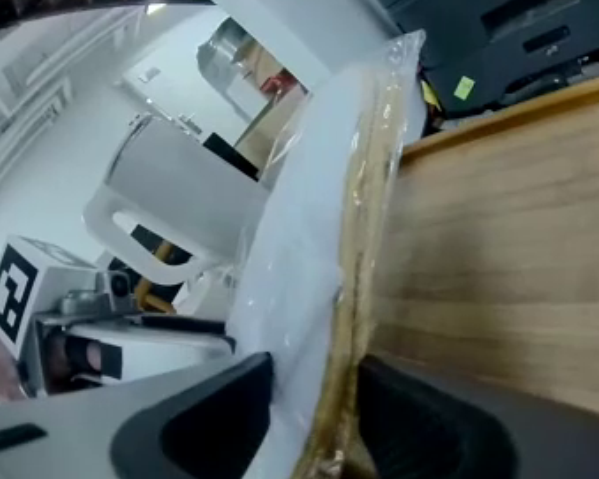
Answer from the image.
> Which is at a greater distance from the camera, pixel (166,292) or the tray located at (546,276)?
pixel (166,292)
> what is distance of pixel (384,274) to the camera
about 0.210 meters
> Am I right that pixel (304,327) is closer to the camera than pixel (235,94), or not?
yes
